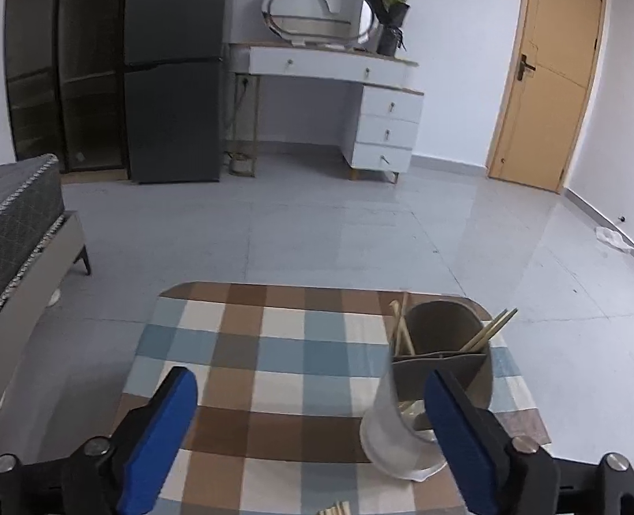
Can you tell if pixel (286, 513) is closer to the camera than pixel (567, 130)? (yes/no)
Yes
checking depth order, the checked tablecloth seen at (253, 381) or the grey utensil holder seen at (412, 379) nearer the camera?
The grey utensil holder
closer one? the white dresser seen at (368, 110) / the door seen at (547, 64)
The white dresser
How far into the scene is the fridge seen at (178, 52), counting from the camera?
4.4 feet
Guess how far pixel (104, 165) is from the lens.
5.5 feet
Let me know the depth of pixel (571, 311).
4.0 feet
